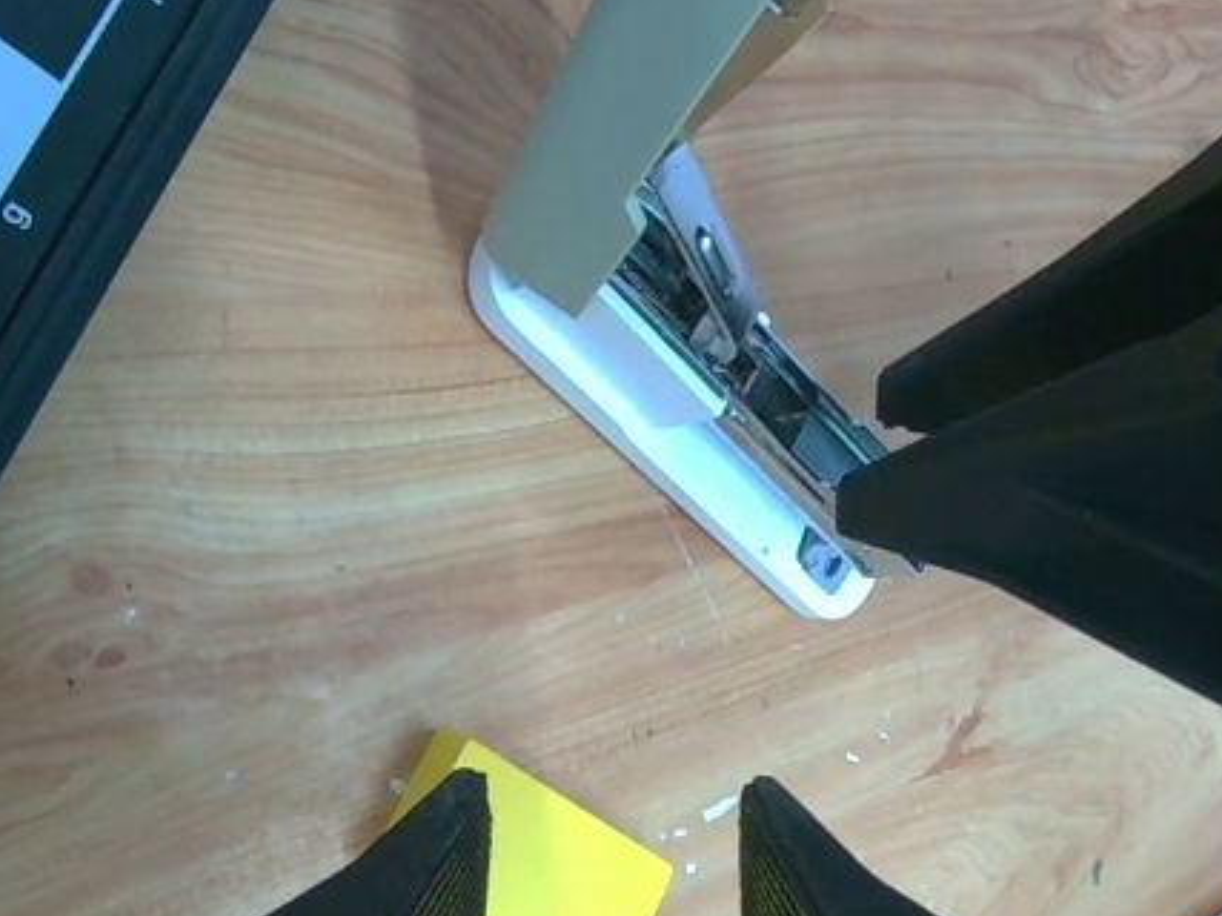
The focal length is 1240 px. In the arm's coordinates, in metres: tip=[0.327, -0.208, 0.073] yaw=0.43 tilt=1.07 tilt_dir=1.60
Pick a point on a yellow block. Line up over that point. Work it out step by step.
Yellow block: at (556, 883)
Going straight down, the gripper lands at: (377, 773)
Gap right in the picture ≈ 0.028 m
Gap up in the picture ≈ -0.017 m
Picture right, in the arm's axes = (cos(yaw), sin(yaw)) = (cos(0.43), sin(0.43)) = (0.909, 0.417)
Picture up, in the arm's axes = (-sin(yaw), cos(yaw)) = (-0.417, 0.909)
Move = gap right * picture right + gap up * picture up = 0.028 * (0.909, 0.417) + (-0.017) * (-0.417, 0.909) = (0.033, -0.004) m
Goal = tip + move = (0.327, -0.208) + (0.033, -0.004) = (0.360, -0.212) m
Distance to move = sqrt(0.033^2 + (-0.004)^2) = 0.033 m
Already lined up (within 0.02 m)? 0.033 >= 0.02, so no
